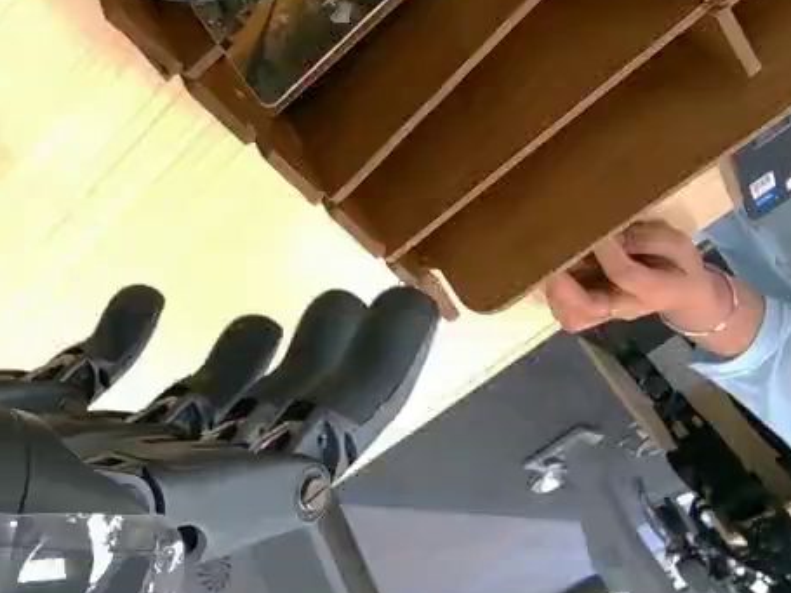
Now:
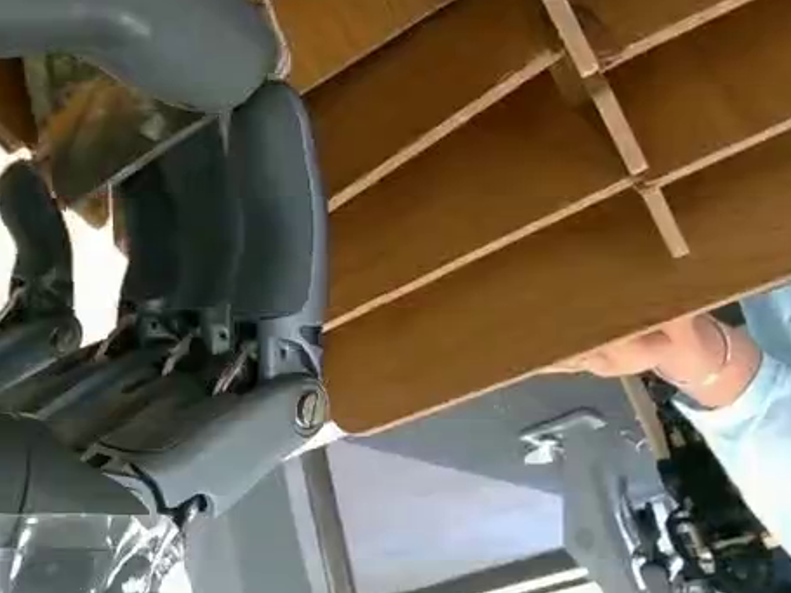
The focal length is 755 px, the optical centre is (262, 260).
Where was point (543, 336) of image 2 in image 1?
[648, 177]
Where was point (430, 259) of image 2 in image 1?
[541, 122]
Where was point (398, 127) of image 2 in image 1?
out of view
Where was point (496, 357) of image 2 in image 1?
[610, 207]
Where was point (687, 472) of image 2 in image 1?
[698, 457]
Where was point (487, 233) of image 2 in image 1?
[588, 85]
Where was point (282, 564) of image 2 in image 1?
out of view
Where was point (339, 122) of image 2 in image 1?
[443, 12]
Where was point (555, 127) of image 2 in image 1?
out of view
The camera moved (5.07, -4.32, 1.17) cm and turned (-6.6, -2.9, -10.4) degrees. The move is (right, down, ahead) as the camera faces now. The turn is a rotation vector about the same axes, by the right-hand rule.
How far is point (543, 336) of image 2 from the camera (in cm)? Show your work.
Same point in image 1: (648, 177)
Lens distortion: small
With the camera's turn undone = (648, 177) rotated by (6.6, 2.9, 10.4) degrees = (721, 163)
Parallax in x = 721 − 543 = 178 px
Pixels from centre = 721 − 262 = 459 px
Depth = (focal length × move right − pixels from centre × move ahead) ÷ parallax = (755 × 5.07 − 459 × 1.17) ÷ 178 = (3827.85 − 537.03) ÷ 178 = 3290.82 ÷ 178 = 18.5 cm
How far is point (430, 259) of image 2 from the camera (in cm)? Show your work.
Same point in image 1: (541, 122)
Lens distortion: small
With the camera's turn undone = (541, 122) rotated by (6.6, 2.9, 10.4) degrees = (622, 86)
Parallax in x = 622 − 430 = 192 px
Pixels from centre = 622 − 262 = 360 px
Depth = (focal length × move right − pixels from centre × move ahead) ÷ parallax = (755 × 5.07 − 360 × 1.17) ÷ 192 = (3827.85 − 421.2) ÷ 192 = 3406.65 ÷ 192 = 17.7 cm
